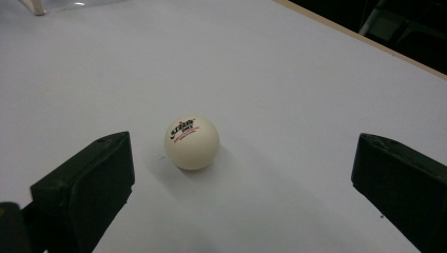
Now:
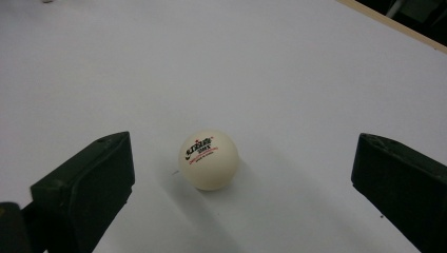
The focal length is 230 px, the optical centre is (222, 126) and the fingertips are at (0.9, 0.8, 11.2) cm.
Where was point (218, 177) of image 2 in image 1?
[200, 156]
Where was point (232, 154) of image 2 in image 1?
[212, 135]
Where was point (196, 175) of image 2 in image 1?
[180, 153]
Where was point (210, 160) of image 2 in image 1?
[193, 139]
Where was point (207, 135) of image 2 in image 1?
[189, 118]
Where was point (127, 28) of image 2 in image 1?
[116, 37]
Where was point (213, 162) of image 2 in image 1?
[195, 142]
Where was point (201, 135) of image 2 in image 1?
[185, 118]
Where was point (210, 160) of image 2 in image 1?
[192, 139]
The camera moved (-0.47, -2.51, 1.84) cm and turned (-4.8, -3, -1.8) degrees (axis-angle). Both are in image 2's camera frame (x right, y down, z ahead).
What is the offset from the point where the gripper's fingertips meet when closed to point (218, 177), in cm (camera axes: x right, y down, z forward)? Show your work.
In image 1: (200, 156)
Lens distortion: small
Corrected for the turn = (200, 156) rotated by (4.8, 3, 1.8) degrees = (212, 136)
Shift in y = 136 - 177 = -41 px
Pixels from centre = 136 - 126 = 10 px
Depth = (focal length * move down - pixels from centre * move ahead) / shift = (230 * (-2.51) - 10 * 1.84) / (-41) = (-577.3 - 18.4) / (-41) = -595.7 / (-41) = 14.5 cm
Right of the camera = (x - centre x) * depth / focal length = (218 - 222) * 14.5 / 230 = -0.3 cm
Down from the camera = (y - centre y) * depth / focal length = (177 - 126) * 14.5 / 230 = 3.2 cm
Offset = (right, down, depth) - fingertips = (-0.3, 3.2, 14.5) - (0.9, 0.8, 11.2) = (-1.2, 2.4, 3.3) cm
Between the fingers? no
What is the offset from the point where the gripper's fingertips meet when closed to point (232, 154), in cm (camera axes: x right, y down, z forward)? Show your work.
In image 1: (212, 135)
Lens distortion: small
Corrected for the turn = (212, 135) rotated by (4.8, 3, 1.8) degrees = (224, 116)
Shift in y = 116 - 154 = -38 px
Pixels from centre = 116 - 126 = -10 px
Depth = (focal length * move down - pixels from centre * move ahead) / shift = (230 * (-2.51) - (-10) * 1.84) / (-38) = (-577.3 - (-18.4)) / (-38) = -558.9 / (-38) = 14.7 cm
Right of the camera = (x - centre x) * depth / focal length = (232 - 222) * 14.7 / 230 = 0.6 cm
Down from the camera = (y - centre y) * depth / focal length = (154 - 126) * 14.7 / 230 = 1.8 cm
Offset = (right, down, depth) - fingertips = (0.6, 1.8, 14.7) - (0.9, 0.8, 11.2) = (-0.3, 1.0, 3.5) cm
Between the fingers? no
